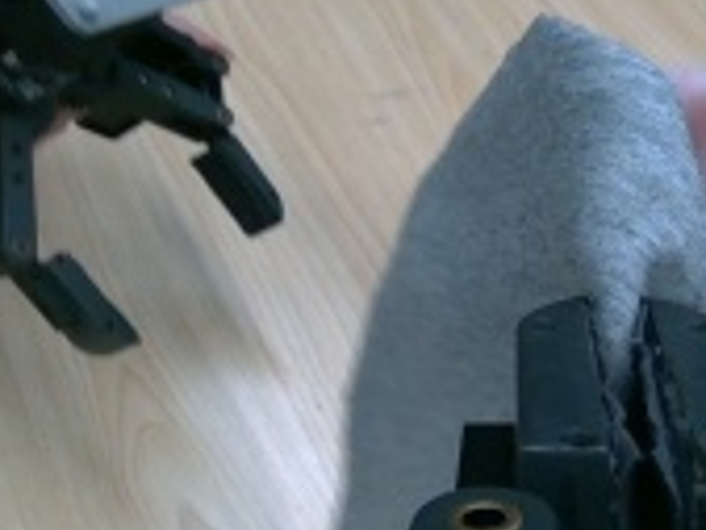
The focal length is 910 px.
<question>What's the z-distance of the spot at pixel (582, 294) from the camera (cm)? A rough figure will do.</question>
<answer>11 centimetres</answer>
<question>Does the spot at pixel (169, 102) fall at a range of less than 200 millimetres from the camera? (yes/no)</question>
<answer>no</answer>
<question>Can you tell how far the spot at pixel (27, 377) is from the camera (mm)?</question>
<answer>396 millimetres</answer>
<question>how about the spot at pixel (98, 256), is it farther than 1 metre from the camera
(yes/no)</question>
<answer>no</answer>
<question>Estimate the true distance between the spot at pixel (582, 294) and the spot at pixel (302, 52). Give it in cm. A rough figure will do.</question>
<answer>47 centimetres</answer>
